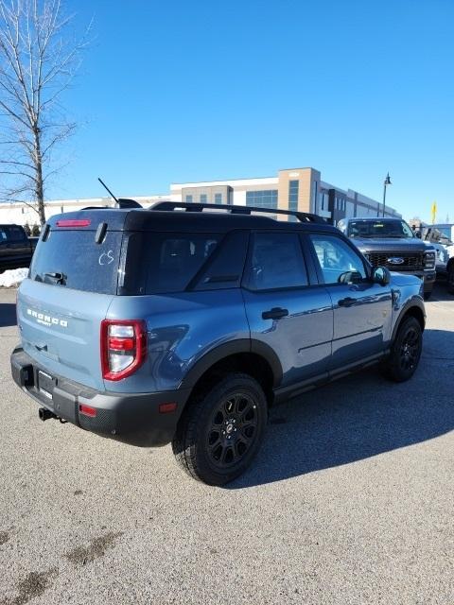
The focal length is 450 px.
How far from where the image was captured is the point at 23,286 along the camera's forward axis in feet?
11.4

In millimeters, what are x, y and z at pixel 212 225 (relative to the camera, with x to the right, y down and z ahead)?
(-98, -514, 2975)

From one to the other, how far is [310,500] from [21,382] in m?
2.17

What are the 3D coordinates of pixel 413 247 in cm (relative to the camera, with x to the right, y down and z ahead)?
(410, -122, 980)

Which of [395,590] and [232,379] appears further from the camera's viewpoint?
[232,379]

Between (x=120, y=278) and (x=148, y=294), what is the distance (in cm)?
18

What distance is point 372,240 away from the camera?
10.4m

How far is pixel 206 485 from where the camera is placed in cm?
304

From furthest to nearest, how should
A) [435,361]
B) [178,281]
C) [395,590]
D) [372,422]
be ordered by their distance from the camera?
[435,361]
[372,422]
[178,281]
[395,590]

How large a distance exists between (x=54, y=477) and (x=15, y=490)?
255mm

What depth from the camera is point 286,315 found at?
3.30m

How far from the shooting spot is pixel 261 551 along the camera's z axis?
2.43 metres

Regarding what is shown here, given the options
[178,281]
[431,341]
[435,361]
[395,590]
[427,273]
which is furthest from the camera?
[427,273]

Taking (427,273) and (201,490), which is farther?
(427,273)

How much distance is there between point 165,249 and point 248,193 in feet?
250

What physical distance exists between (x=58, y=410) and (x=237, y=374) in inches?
46.4

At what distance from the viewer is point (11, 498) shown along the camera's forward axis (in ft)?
9.45

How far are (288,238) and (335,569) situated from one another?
2.27 m

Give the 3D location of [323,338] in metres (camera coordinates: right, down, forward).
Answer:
(0.80, 0.30, 3.70)

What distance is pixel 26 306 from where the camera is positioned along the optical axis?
3311 mm

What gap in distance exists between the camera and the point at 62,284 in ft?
9.86

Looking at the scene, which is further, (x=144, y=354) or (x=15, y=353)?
(x=15, y=353)

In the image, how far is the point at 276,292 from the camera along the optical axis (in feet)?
10.9
